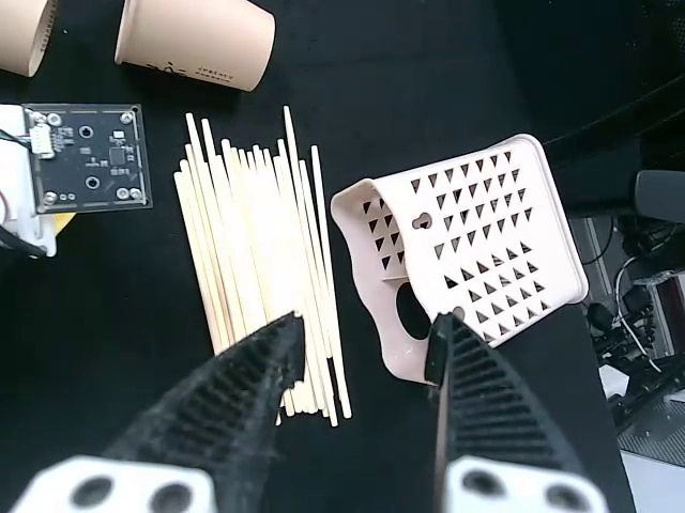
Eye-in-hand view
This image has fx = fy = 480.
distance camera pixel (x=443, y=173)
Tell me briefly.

Maybe 33.3 centimetres.

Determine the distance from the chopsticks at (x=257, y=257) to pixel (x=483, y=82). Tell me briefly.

27.9 centimetres

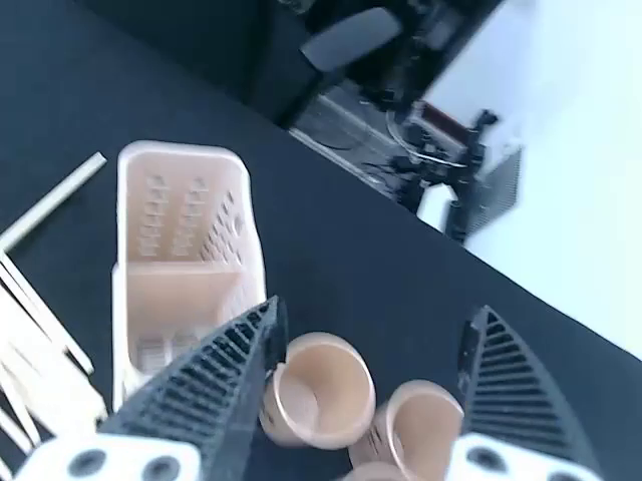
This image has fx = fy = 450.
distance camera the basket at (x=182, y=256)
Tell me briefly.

Maybe 39.5 centimetres.

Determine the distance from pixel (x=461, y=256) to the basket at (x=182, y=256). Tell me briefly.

31.1 centimetres

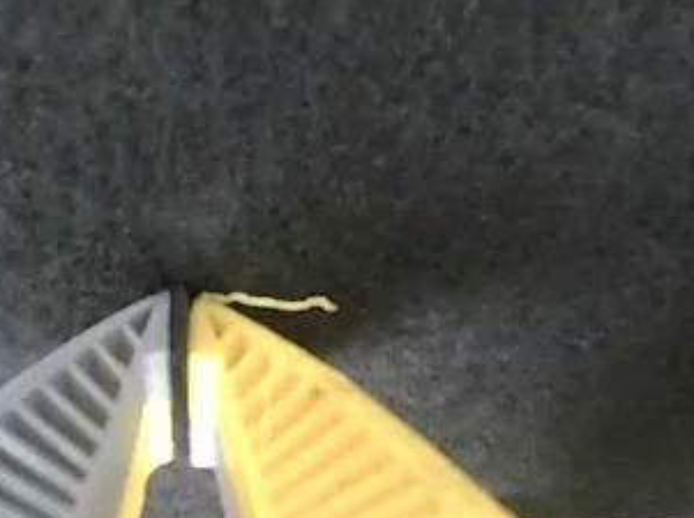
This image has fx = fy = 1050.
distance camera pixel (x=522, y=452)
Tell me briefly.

Maybe 16.2 centimetres.

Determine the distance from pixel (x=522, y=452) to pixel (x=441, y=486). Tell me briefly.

6.7 centimetres

